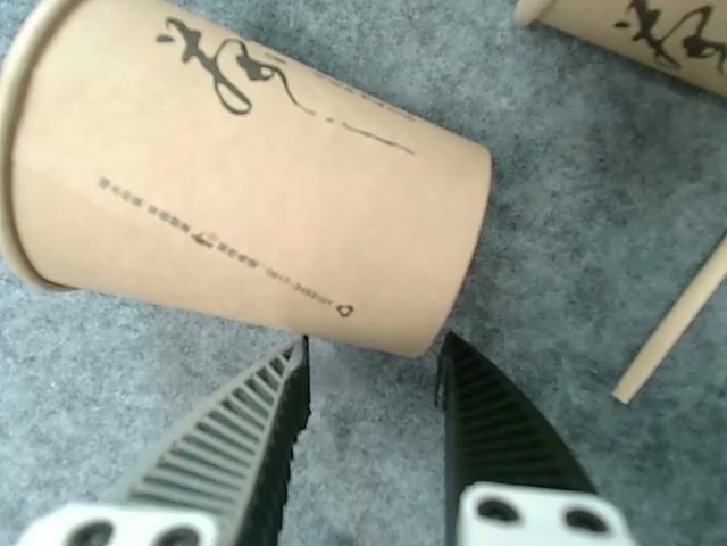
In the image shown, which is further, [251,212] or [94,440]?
[94,440]

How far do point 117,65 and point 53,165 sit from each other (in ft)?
0.07

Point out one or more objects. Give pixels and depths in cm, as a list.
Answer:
- stray chopstick (673, 325): 14.4 cm

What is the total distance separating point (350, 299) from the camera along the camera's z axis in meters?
0.10

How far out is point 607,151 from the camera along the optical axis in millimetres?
148

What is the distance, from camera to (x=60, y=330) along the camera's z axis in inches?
6.38

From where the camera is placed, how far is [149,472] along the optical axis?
0.08 metres

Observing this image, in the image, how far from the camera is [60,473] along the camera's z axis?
161 mm

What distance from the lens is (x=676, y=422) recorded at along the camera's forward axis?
0.480ft

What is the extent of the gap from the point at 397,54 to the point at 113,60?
0.09 metres

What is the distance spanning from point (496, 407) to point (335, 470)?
0.07m

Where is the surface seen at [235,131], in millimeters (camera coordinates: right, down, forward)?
(-23, -26, 92)

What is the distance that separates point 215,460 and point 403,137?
0.07 metres

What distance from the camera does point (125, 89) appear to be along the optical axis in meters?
0.09

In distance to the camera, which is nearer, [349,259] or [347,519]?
[349,259]

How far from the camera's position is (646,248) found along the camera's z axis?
0.15 meters

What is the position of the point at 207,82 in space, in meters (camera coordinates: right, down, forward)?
(-0.028, -0.034, 0.092)

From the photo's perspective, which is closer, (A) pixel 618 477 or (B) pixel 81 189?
(B) pixel 81 189
